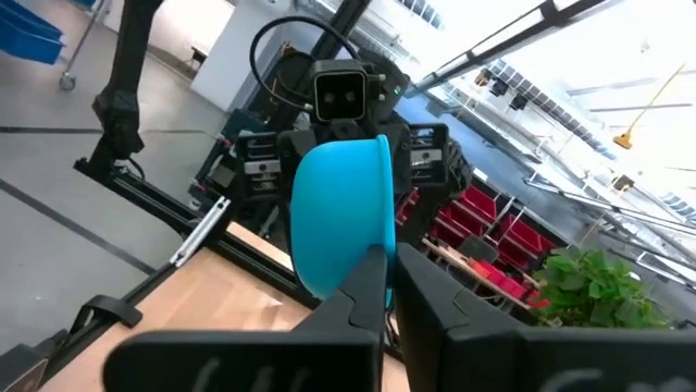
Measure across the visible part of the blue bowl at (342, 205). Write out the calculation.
Actual span ≈ 3.4 cm
Edge pixels: (291, 220), (394, 214)
Apparent span = √((394 - 291)² + (220 - 214)²) = 103 px
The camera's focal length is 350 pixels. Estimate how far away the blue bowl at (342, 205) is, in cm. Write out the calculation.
Depth = focal length · actual span / apparent span = 350 · 3.4 / 103 = 11.6 cm
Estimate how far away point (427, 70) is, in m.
4.520
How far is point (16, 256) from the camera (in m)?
1.451
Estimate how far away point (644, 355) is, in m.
0.035
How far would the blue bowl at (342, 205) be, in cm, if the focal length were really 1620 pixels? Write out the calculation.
Depth = focal length · actual span / apparent span = 1620 · 3.4 / 103 = 53.5 cm
